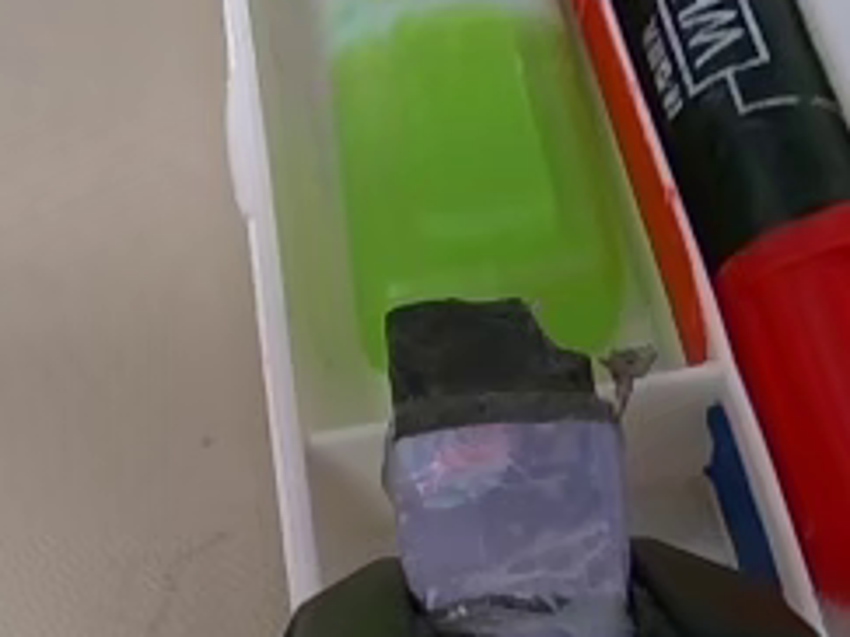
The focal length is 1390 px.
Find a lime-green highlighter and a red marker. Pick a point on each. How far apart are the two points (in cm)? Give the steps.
Lime-green highlighter: pixel (480, 183), depth ≈ 13.4 cm
Red marker: pixel (809, 267), depth ≈ 12.3 cm
Gap in the image plane ≈ 3.0 cm
Depth gap = 13.4 − 12.3 = 1.1 cm
Straight-line distance = √(gap in the image plane² + depth gap²) = √(3.0² + 1.1²) = 3.2 cm
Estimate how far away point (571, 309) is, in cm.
12.9
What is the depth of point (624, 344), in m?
0.13
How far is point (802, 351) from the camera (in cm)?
12.1
